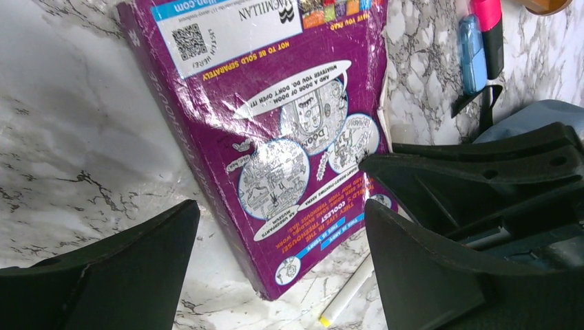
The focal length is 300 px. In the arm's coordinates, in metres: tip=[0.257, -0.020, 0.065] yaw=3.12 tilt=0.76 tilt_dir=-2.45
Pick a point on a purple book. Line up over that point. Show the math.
Purple book: at (264, 75)
Where the gripper would land: (252, 185)
Error right in the picture ≈ 0.010 m
Error up in the picture ≈ 0.060 m
Picture right, in the arm's axes = (cos(yaw), sin(yaw)) = (cos(3.12), sin(3.12)) = (-1.000, 0.022)
Picture up, in the arm's axes = (-sin(yaw), cos(yaw)) = (-0.022, -1.000)
Move = error right * picture right + error up * picture up = 0.010 * (-1.000, 0.022) + 0.060 * (-0.022, -1.000) = (-0.011, -0.060) m
New position = tip + move = (0.257, -0.020) + (-0.011, -0.060) = (0.246, -0.080) m
Length of the move = sqrt((-0.011)^2 + (-0.060)^2) = 0.061 m
Already lined up (within 0.02 m)? 0.061 >= 0.02, so no
